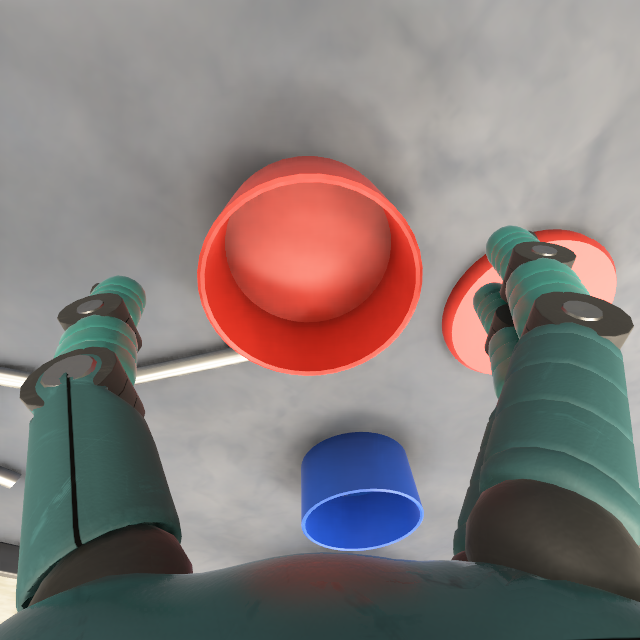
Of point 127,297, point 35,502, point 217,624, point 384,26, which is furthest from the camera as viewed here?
point 384,26

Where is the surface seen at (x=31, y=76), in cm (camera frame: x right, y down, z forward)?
(-12.3, -10.4, 13.9)

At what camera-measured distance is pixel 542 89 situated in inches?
5.97

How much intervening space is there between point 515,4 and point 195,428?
0.31m

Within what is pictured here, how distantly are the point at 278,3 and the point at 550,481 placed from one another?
17.8cm

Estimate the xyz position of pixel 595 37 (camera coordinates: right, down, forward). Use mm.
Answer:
(120, -123, 142)

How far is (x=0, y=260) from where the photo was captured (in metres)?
0.18

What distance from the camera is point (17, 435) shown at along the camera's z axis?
0.853ft

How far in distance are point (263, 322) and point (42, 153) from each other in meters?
0.13

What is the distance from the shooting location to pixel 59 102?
0.474ft

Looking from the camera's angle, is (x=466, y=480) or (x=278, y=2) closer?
(x=278, y=2)

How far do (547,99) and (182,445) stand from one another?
332mm

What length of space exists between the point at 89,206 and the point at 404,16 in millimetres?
171

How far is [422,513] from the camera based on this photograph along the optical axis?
26.1cm

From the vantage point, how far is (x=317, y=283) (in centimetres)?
19.7

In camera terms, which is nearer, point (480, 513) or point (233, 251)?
point (480, 513)

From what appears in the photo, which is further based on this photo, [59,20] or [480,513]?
[59,20]

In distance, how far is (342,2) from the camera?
132 millimetres

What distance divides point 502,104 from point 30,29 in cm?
20.4

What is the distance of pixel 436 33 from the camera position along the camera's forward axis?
5.45 inches

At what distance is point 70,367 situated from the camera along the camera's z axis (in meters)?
0.08

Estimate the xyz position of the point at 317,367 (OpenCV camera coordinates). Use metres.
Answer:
(-0.001, 0.026, 0.175)

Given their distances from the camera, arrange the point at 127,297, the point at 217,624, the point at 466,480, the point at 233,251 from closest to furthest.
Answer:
the point at 217,624 < the point at 127,297 < the point at 233,251 < the point at 466,480
